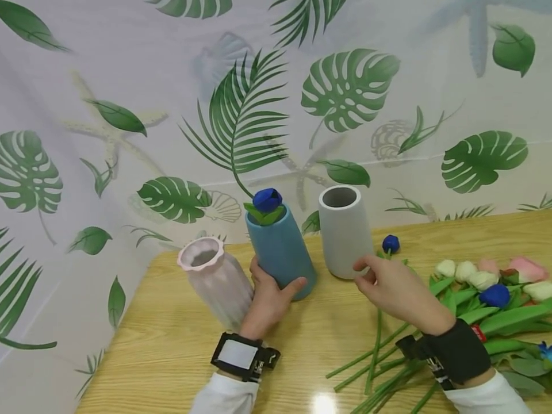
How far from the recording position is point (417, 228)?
634 millimetres

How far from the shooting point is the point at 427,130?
1.548ft

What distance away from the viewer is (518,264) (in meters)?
0.466

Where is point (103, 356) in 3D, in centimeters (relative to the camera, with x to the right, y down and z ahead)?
(-31.9, 30.8, 57.3)

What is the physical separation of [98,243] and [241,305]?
0.307 meters

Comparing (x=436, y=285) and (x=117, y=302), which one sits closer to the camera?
(x=436, y=285)

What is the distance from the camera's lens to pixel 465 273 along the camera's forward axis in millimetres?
493

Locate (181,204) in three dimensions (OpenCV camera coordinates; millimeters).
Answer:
(-198, -7, 639)

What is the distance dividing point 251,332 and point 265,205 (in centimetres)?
21.7

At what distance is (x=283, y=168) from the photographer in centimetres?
55.7

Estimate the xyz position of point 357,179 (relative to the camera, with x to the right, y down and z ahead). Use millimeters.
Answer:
(155, -57, 557)

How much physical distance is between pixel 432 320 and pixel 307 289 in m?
0.252

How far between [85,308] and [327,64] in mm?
584

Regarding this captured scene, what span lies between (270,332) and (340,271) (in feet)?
0.581

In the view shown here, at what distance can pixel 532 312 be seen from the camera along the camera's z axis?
0.404m

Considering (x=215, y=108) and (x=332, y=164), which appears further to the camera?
(x=332, y=164)

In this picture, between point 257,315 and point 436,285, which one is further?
point 436,285

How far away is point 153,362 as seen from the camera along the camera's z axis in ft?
1.785

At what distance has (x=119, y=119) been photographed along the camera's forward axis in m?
0.501

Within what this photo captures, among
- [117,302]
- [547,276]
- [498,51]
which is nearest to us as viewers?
[498,51]

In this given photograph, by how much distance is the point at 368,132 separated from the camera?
1.605 feet

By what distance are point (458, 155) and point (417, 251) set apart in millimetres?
218

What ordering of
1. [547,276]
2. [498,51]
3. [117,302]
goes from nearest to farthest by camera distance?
1. [498,51]
2. [547,276]
3. [117,302]
